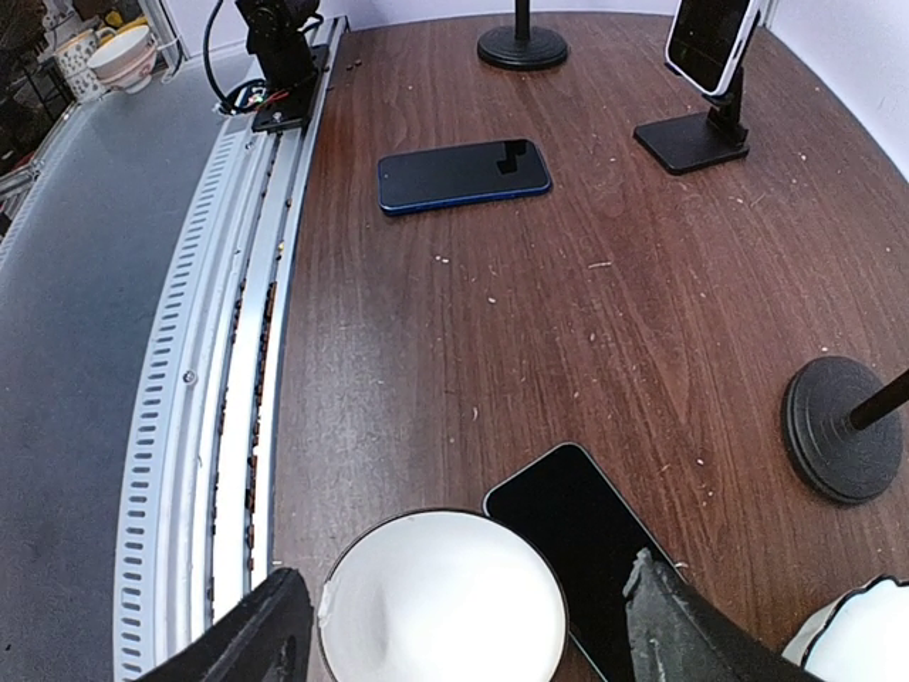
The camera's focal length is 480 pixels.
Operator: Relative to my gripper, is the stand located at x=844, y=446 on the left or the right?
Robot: right
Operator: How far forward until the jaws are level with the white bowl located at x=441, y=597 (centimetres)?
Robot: about 6.9 cm
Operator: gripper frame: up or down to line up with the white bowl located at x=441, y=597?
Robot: down
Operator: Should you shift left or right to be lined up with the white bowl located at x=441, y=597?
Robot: left
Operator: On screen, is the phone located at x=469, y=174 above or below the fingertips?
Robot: above
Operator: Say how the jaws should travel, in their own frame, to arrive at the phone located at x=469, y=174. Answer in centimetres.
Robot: 0.4 cm right; 5.5 cm up; 36.5 cm forward
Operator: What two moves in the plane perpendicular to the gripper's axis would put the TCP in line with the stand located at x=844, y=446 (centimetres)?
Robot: 25.6 cm right; 8.0 cm down
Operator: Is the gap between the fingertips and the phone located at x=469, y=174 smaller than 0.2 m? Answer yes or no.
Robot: no
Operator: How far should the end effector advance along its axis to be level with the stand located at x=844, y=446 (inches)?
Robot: about 5.4 in
